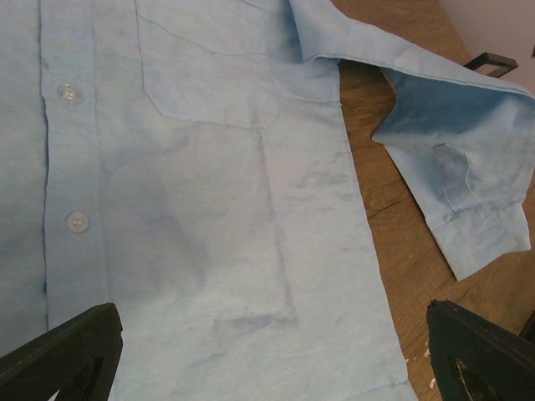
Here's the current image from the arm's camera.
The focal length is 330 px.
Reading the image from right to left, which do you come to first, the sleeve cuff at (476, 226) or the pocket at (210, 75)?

The sleeve cuff

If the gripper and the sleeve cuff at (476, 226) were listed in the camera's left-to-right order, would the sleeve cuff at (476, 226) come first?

No

